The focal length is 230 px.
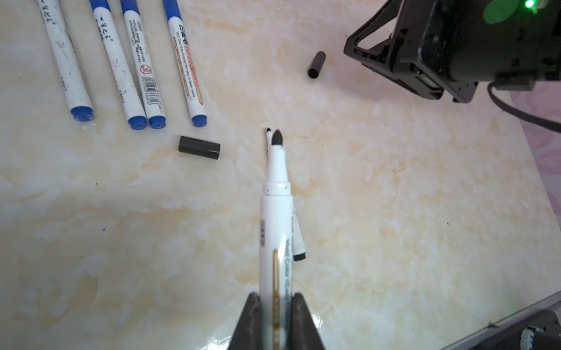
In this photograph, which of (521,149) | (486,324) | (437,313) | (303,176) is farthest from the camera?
(521,149)

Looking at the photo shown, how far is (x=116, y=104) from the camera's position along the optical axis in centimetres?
18.6

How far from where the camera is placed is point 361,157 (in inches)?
11.41

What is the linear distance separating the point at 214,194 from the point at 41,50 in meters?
0.169

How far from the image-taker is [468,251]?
1.089ft

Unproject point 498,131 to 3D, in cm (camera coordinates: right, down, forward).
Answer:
(43.6, -8.2, 46.9)

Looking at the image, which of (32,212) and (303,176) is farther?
(303,176)

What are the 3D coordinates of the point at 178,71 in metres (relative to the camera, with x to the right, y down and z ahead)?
(-0.099, -0.093, 0.217)

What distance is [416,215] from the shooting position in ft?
1.001

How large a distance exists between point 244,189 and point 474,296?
0.341 meters

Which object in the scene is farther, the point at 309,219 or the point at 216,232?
the point at 309,219

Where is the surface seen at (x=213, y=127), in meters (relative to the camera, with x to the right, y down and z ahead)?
(-0.065, -0.043, 0.218)

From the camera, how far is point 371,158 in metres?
0.297

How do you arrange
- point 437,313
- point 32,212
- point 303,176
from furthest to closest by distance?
point 437,313, point 303,176, point 32,212

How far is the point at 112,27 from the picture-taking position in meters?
0.189

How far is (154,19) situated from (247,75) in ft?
0.329

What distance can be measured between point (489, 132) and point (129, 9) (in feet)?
1.953

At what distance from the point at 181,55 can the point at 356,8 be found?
0.307 metres

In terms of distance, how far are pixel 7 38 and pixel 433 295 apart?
0.471m

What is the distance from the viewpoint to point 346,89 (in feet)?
1.019

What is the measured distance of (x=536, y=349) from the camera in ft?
0.977

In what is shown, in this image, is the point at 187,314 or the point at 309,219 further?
the point at 309,219

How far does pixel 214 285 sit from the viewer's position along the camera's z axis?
18.3 centimetres
